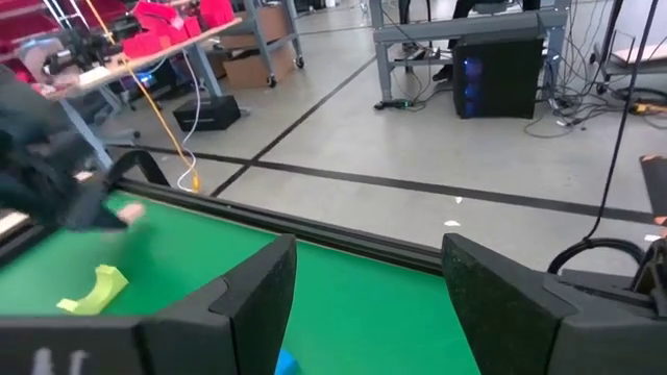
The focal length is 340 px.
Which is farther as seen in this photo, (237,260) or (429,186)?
(429,186)

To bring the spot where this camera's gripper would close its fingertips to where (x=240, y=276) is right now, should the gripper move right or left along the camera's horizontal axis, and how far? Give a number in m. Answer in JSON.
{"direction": "left", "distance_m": 0.031}

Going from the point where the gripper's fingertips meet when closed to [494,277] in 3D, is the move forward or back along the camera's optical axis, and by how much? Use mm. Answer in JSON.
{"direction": "back", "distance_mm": 34}

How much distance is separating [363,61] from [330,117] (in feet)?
4.431

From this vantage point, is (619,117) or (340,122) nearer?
(619,117)

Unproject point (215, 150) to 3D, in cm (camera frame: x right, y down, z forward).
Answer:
(-96.1, -31.6, 269.5)

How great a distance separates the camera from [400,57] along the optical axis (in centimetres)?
274.3

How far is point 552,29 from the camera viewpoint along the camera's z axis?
75.34 inches

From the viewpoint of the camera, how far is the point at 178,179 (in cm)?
240.8

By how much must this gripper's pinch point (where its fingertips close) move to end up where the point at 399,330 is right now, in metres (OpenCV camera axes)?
(0.046, 0.105, 0.185)

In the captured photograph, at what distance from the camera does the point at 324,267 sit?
1.219 ft

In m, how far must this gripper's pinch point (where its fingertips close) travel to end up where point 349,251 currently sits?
0.277

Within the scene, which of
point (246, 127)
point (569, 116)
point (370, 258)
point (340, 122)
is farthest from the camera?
point (246, 127)

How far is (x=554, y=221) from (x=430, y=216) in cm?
51.5

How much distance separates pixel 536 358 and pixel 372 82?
330.8 centimetres

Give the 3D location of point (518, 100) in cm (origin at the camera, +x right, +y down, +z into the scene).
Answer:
(113.4, -55.3, 206.6)

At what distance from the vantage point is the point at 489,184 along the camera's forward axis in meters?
1.703

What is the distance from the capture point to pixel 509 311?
70 mm

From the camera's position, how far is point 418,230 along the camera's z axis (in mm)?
1549

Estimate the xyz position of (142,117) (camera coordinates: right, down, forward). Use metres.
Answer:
(-2.169, -0.819, 3.759)

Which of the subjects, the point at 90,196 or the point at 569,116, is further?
the point at 569,116

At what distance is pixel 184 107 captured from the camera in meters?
3.078

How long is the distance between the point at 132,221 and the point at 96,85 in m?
2.053

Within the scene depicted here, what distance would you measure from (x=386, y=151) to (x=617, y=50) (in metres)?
1.700

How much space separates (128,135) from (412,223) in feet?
9.518

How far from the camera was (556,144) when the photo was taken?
184.8 centimetres

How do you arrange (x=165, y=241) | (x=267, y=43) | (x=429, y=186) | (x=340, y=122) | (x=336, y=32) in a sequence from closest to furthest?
(x=165, y=241) → (x=429, y=186) → (x=340, y=122) → (x=267, y=43) → (x=336, y=32)
